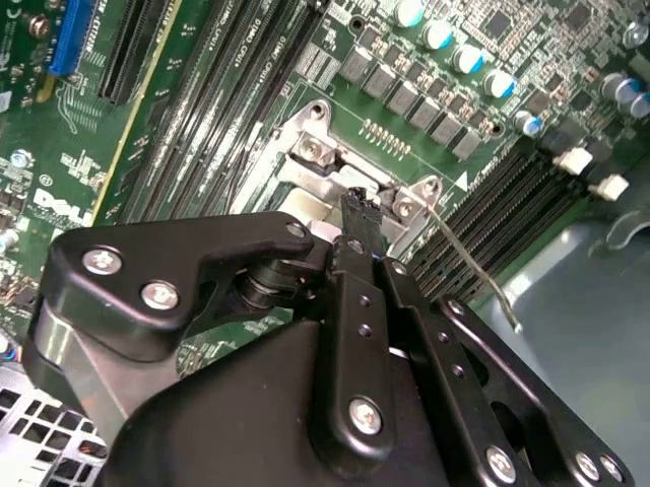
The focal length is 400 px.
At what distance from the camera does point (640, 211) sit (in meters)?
0.15

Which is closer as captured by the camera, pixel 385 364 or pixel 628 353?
pixel 385 364

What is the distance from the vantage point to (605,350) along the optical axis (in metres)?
0.14

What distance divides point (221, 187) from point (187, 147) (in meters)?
0.02

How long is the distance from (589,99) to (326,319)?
135mm

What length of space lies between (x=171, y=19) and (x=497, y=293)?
17.3 cm

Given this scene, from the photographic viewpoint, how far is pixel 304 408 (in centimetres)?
6.8

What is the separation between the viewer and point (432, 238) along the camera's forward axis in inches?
7.07

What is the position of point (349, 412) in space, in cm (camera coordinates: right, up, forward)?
(0.4, -2.7, 6.3)

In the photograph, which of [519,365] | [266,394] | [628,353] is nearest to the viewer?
[266,394]

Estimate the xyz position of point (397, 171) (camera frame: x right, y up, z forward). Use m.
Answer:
(0.030, 0.029, 0.165)

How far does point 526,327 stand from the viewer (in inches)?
6.94

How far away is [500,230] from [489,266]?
0.064ft

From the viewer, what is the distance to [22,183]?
0.17m

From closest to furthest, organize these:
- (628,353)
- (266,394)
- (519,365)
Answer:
1. (266,394)
2. (519,365)
3. (628,353)

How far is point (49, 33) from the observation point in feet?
0.41

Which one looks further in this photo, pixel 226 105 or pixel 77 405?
pixel 226 105

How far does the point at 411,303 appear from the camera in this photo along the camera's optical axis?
10.8cm

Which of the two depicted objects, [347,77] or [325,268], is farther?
[347,77]

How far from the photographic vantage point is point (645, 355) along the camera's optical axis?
0.13 metres

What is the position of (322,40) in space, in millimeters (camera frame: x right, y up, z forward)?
(0, 71, 140)

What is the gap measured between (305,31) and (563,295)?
146 millimetres

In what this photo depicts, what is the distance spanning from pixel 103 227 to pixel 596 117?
0.560 ft
